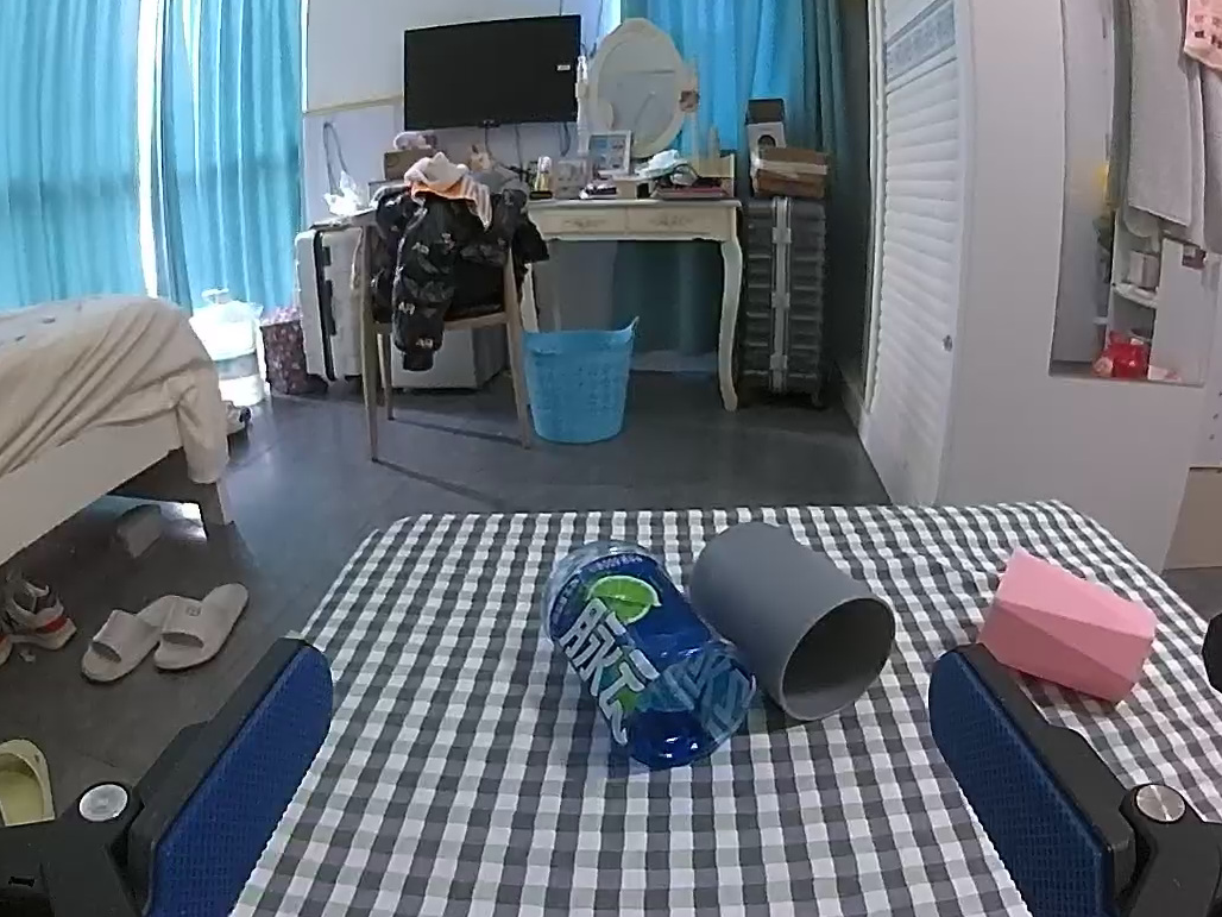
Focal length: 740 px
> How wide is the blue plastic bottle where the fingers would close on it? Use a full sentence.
The width across the blue plastic bottle works out to 5.8 cm.
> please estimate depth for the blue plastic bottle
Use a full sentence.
From the look of it, the blue plastic bottle is 29.0 cm from the camera.
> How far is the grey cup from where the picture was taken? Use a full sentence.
The grey cup appears at a camera distance of 31.5 cm.
